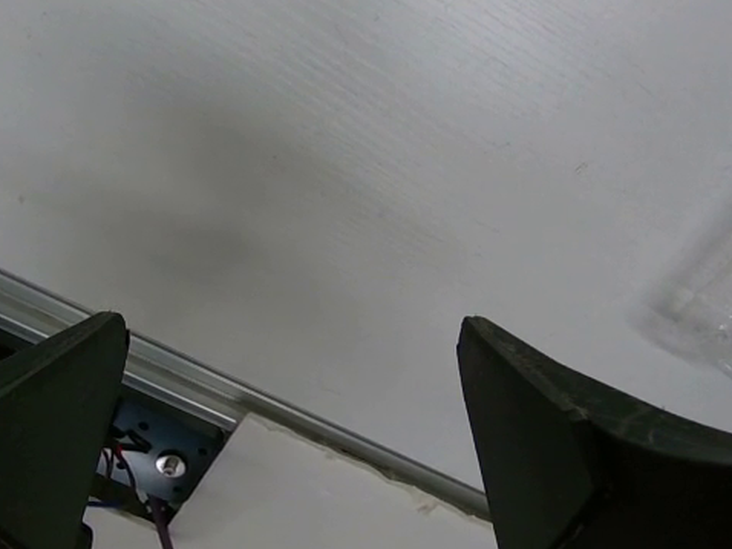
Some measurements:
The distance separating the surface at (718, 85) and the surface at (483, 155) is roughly 11 centimetres.
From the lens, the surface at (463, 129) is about 29 centimetres away.
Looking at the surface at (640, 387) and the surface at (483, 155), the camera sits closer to the surface at (483, 155).
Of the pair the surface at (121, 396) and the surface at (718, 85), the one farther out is the surface at (121, 396).
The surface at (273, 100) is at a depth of 28 centimetres.
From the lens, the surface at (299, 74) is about 27 centimetres away.
